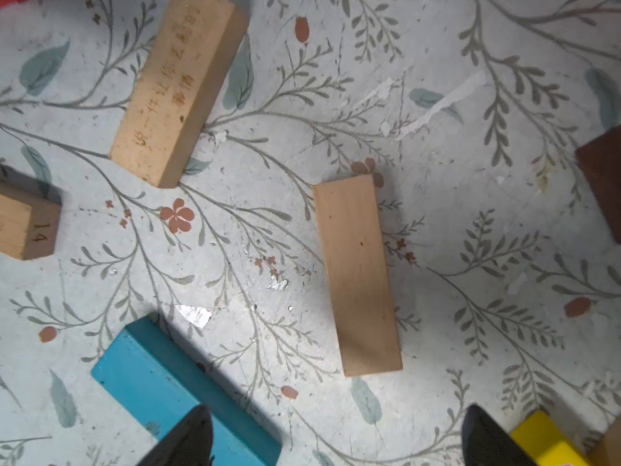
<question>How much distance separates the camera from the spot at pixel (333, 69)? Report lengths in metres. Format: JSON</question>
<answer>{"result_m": 0.136}</answer>
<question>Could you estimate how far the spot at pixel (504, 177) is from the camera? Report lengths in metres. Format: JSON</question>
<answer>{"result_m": 0.127}</answer>
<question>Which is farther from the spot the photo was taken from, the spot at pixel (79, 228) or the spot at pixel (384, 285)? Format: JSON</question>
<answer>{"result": "spot at pixel (79, 228)"}</answer>
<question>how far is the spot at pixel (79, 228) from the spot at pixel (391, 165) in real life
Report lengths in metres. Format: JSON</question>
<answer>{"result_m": 0.151}</answer>
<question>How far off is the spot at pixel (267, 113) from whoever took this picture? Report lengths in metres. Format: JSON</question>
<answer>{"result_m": 0.144}</answer>
